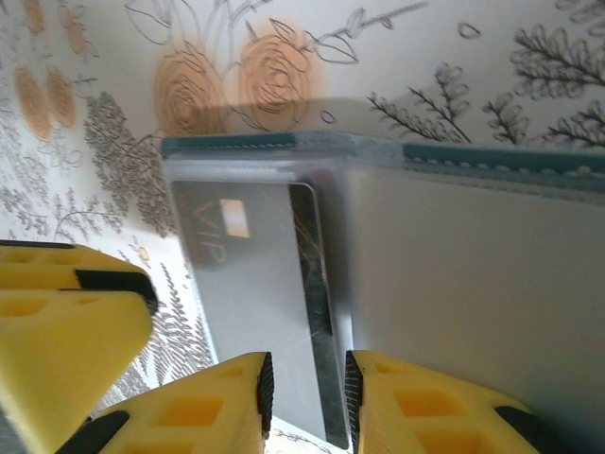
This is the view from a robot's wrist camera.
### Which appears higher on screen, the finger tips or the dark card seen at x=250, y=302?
the dark card seen at x=250, y=302

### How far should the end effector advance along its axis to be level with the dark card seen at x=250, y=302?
approx. 26 millimetres

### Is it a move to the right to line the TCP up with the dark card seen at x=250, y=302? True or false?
false

